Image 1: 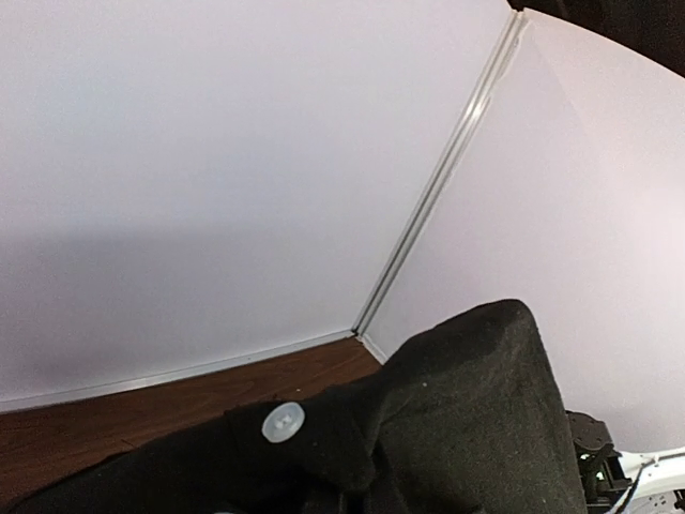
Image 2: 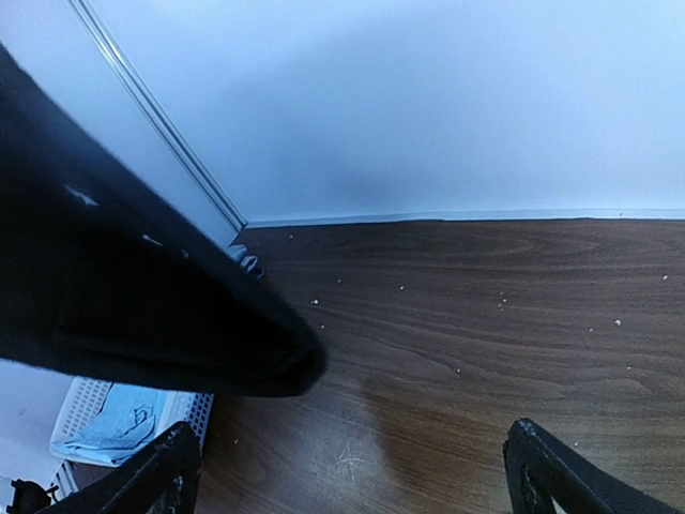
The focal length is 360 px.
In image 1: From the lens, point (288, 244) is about 66.7 cm away.
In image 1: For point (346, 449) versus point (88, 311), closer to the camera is point (346, 449).
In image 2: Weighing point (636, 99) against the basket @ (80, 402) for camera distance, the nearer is point (636, 99).
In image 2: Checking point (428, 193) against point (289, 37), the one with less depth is point (289, 37).
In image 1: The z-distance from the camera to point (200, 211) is 50.2 cm.
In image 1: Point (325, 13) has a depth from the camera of 43.0 cm.
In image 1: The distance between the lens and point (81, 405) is 46.8 cm.
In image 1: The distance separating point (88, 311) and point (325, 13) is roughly 56.7 cm.
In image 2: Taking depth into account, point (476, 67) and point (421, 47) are 7.3 cm apart.
